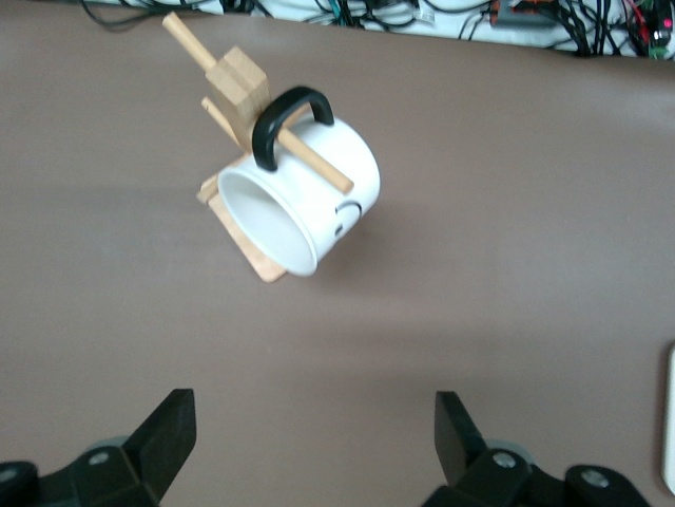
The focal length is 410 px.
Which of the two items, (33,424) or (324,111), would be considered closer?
(324,111)

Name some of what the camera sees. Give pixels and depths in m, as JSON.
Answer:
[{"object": "cup", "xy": [307, 206], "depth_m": 0.266}]

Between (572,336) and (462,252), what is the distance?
19.6 centimetres

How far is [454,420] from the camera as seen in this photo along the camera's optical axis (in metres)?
0.127

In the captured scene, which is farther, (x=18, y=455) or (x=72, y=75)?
(x=72, y=75)

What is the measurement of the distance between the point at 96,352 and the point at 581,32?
0.799m

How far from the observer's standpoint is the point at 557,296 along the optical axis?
22.79 inches

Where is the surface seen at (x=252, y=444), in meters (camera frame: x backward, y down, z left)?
(-0.539, 0.246, 0.117)

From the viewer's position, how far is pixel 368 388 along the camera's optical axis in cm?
55.3

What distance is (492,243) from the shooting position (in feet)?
1.900

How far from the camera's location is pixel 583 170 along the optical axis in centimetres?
59.5

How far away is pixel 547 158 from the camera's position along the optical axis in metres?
0.593

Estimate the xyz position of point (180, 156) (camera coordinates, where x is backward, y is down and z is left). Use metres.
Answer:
(-0.564, -0.140, 0.221)

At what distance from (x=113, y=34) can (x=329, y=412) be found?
60.5 centimetres

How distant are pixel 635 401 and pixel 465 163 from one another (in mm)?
415

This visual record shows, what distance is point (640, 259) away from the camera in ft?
1.936

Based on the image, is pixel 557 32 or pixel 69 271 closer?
pixel 69 271

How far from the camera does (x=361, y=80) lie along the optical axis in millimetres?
586
